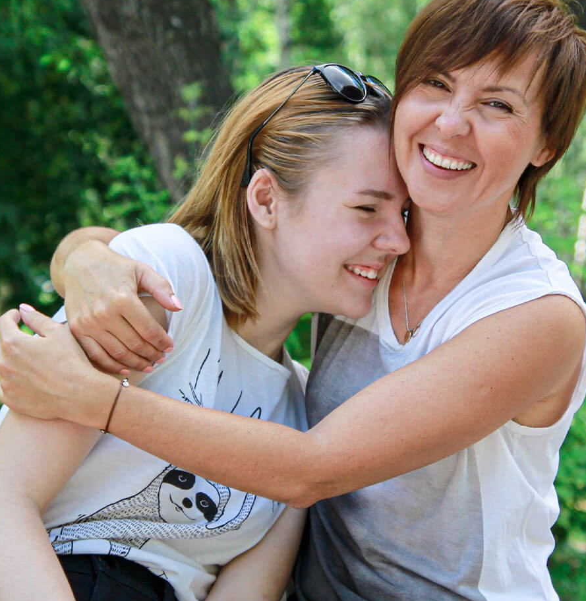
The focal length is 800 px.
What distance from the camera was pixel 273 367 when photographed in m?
2.41

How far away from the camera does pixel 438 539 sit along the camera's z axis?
6.92ft

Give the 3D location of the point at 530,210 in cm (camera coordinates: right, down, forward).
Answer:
(67, -25, 227)

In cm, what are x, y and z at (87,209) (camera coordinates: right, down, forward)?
(-177, -78, 689)

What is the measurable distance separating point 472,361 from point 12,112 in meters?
6.06

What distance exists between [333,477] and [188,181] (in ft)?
8.28

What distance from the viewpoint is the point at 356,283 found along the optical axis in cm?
232

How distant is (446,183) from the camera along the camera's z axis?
2.06 metres

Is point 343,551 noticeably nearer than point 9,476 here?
No

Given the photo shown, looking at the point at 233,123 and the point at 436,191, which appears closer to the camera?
the point at 436,191

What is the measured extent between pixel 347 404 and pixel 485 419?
328 mm

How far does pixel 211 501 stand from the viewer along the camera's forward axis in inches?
84.3

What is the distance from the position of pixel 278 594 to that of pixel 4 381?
3.34ft

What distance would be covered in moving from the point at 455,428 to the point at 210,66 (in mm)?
2913

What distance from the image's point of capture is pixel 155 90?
13.7 ft

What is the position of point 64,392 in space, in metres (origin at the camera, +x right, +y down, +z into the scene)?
(-0.52, 0.21, 1.82)

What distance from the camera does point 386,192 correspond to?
2.27m

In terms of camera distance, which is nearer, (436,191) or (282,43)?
(436,191)

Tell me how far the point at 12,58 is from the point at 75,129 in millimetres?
742

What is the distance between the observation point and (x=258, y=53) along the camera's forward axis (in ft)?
31.3

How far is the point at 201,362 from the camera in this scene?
219 cm

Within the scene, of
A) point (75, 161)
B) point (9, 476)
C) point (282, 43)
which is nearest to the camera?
point (9, 476)

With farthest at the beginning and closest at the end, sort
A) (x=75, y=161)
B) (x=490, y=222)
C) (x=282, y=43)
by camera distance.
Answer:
(x=282, y=43) → (x=75, y=161) → (x=490, y=222)
